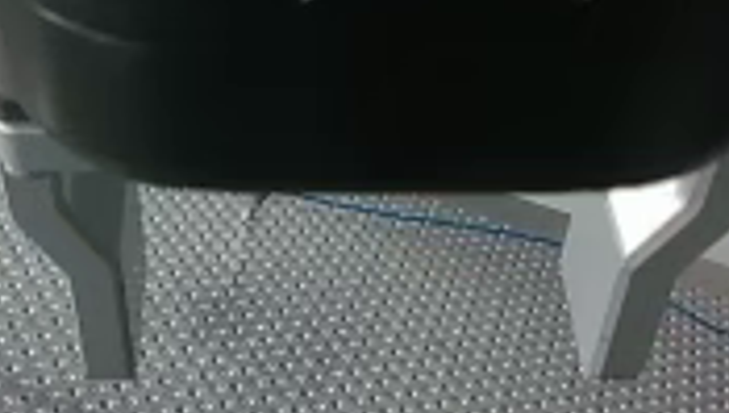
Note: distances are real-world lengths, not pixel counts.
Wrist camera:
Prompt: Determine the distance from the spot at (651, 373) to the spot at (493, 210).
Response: 224 millimetres.

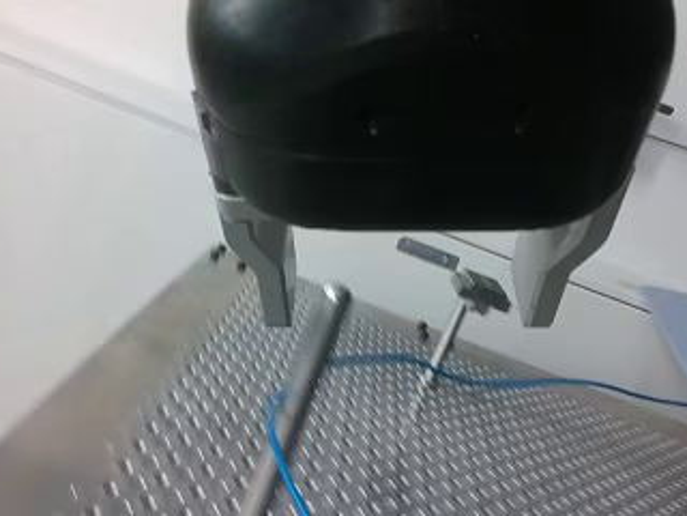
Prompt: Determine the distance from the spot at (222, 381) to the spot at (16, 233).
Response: 929 millimetres.

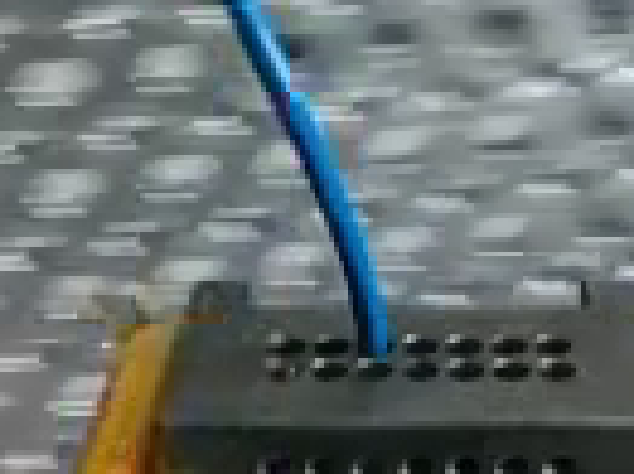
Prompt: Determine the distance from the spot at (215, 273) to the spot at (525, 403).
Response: 162 millimetres.

